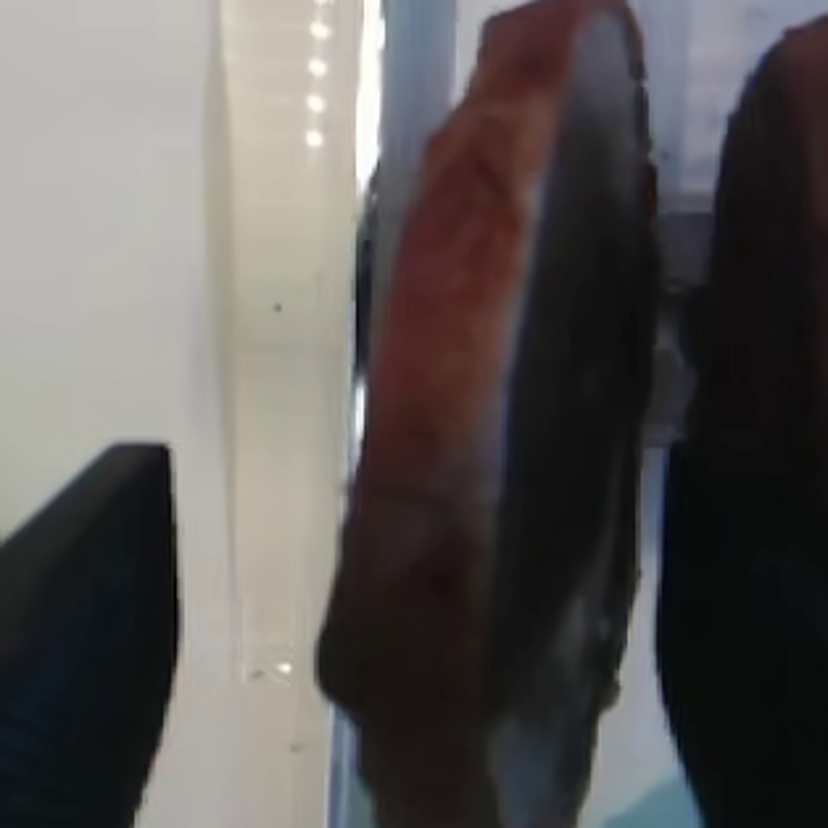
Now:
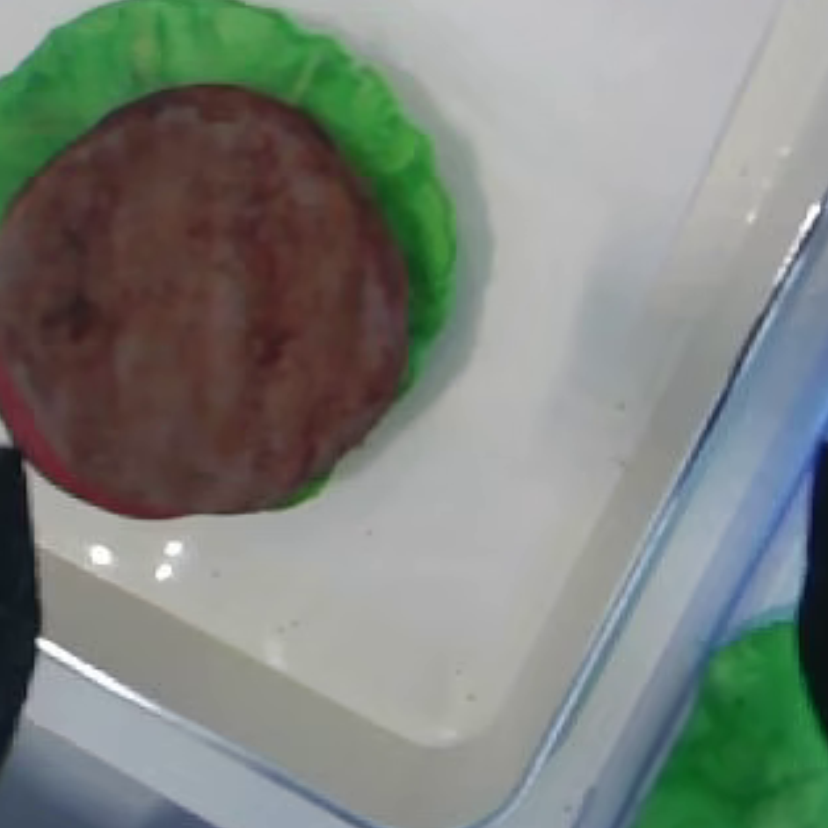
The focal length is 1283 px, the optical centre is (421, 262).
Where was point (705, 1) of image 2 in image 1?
[122, 98]
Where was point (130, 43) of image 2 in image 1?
out of view
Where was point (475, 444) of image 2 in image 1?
hidden
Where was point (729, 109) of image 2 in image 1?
[221, 233]
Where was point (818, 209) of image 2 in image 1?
hidden
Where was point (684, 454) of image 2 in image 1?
hidden
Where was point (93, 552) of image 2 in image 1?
out of view
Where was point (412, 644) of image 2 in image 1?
out of view
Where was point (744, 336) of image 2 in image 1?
hidden
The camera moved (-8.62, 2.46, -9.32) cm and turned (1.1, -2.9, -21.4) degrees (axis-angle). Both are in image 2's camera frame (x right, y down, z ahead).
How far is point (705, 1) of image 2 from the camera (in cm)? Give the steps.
In image 1: (122, 98)
Lens distortion: small
Corrected for the turn = (122, 98) rotated by (-1.1, 2.9, 21.4) degrees = (264, 39)
Parallax in x = 264 - 705 = -441 px
Pixels from centre = 264 - 421 = -157 px
Depth = (focal length * move right - pixels from centre * move ahead) / parallax = (1283 * (-8.62) - (-157) * (-9.32)) / (-441) = (-11059.46 - 1463.24) / (-441) = -12522.7 / (-441) = 28.4 cm
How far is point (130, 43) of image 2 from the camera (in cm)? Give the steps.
In image 1: out of view, so can't triangulate
Depth: about 29.2 cm
